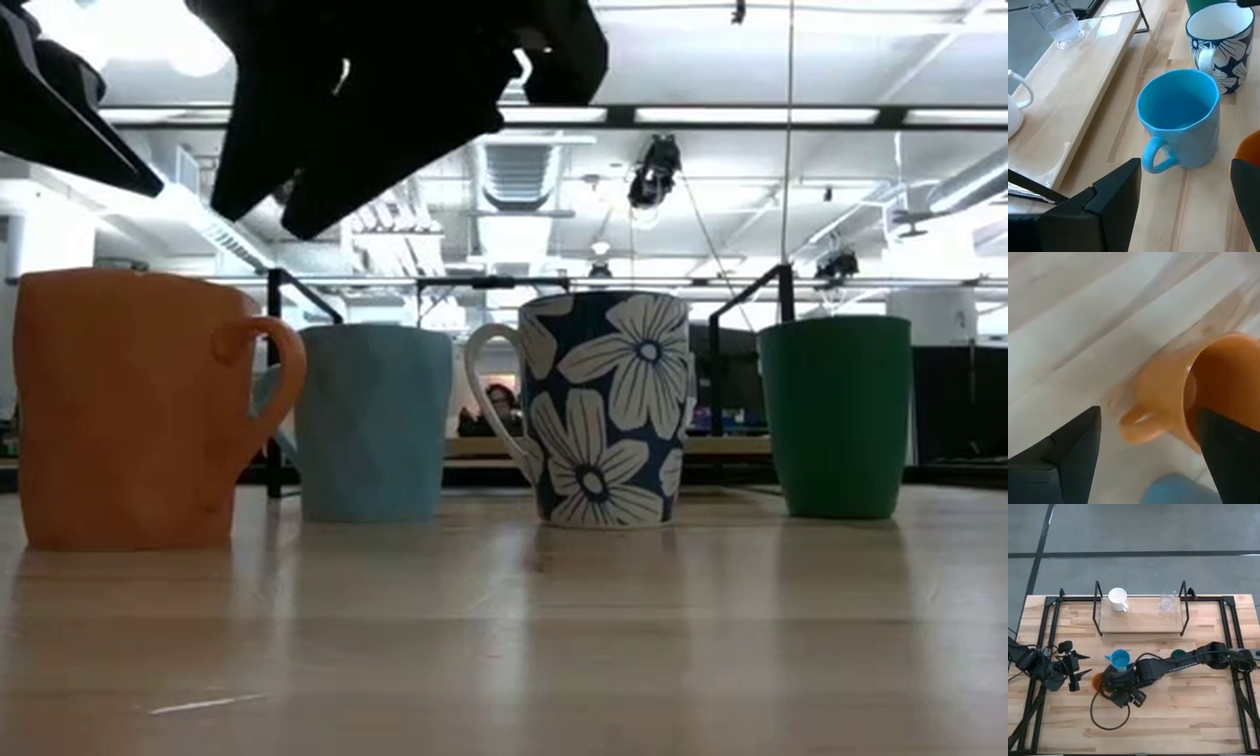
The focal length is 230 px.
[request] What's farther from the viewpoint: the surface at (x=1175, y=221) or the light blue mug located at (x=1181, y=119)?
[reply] The light blue mug located at (x=1181, y=119).
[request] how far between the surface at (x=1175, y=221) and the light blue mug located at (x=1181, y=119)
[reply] Roughly 0.131 metres.
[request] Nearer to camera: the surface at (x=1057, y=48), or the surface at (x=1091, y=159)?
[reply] The surface at (x=1091, y=159).
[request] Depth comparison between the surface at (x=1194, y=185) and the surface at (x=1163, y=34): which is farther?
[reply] The surface at (x=1163, y=34).
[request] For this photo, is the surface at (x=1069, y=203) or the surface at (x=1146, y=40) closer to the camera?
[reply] The surface at (x=1069, y=203).
